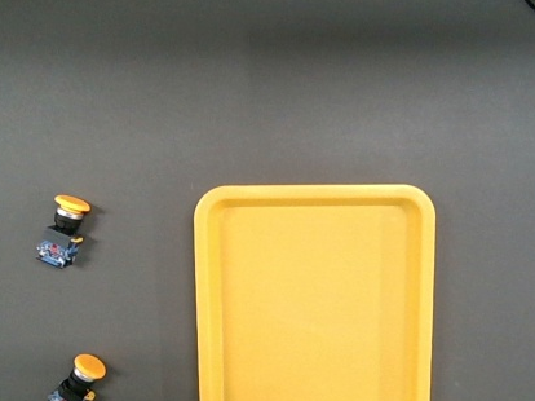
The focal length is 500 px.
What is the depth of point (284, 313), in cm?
59.0
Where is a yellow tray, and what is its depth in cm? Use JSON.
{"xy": [315, 274], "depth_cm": 58.3}
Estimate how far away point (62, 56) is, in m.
0.57
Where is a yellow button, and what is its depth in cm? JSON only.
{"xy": [88, 365], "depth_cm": 59.4}
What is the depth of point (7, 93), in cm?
57.5
